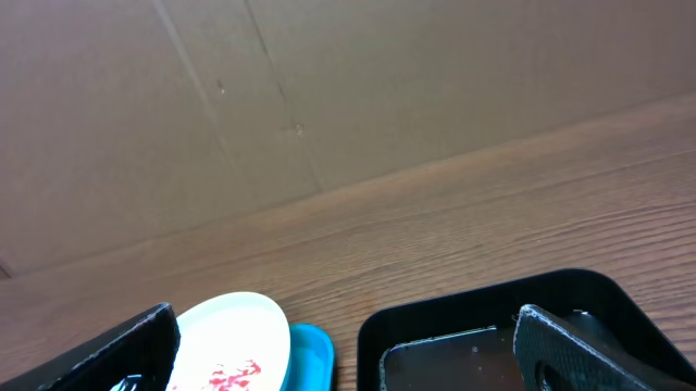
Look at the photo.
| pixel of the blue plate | column 313, row 361 |
